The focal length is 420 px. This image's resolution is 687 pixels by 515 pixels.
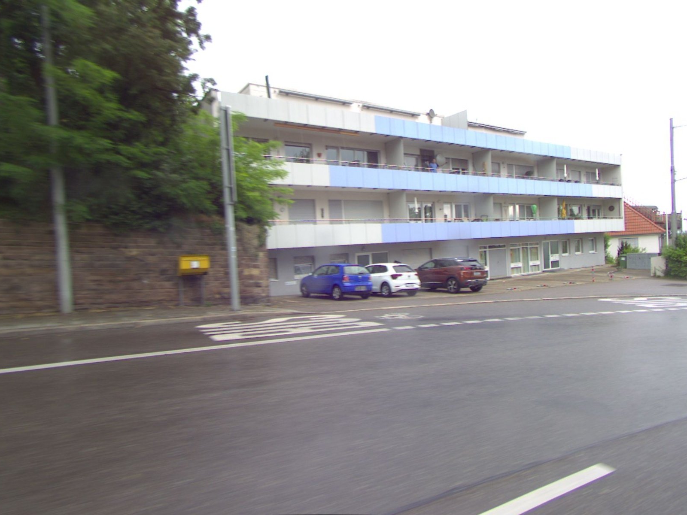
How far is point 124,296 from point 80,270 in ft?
4.27

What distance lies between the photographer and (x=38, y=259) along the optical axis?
418 inches

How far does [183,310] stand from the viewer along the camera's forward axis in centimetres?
1057

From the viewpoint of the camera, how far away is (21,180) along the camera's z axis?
1018cm

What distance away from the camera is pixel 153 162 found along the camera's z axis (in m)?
12.0

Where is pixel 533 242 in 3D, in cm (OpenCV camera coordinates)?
(1477, -111, 3353)

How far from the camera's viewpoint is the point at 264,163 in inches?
637

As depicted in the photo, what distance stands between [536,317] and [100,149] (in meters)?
12.1

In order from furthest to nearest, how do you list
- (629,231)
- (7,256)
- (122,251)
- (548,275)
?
1. (629,231)
2. (548,275)
3. (122,251)
4. (7,256)

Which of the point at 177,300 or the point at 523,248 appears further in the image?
the point at 523,248

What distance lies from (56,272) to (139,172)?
321 cm

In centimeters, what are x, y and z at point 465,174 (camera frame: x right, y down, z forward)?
(747, -489, 2638)

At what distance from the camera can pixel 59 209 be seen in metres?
10.4

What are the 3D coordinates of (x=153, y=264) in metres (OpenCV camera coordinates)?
(-5.59, 0.20, 12.25)

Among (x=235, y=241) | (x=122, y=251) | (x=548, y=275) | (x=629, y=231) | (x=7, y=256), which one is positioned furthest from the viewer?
(x=629, y=231)

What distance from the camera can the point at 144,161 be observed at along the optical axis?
39.4ft

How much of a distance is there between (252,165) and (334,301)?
558cm

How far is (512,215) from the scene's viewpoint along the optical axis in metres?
32.0

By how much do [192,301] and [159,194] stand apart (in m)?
3.24

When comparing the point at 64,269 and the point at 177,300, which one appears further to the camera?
the point at 177,300

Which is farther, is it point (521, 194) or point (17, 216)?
point (521, 194)

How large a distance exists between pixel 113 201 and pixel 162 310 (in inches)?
133

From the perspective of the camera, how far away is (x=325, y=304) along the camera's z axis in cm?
1355
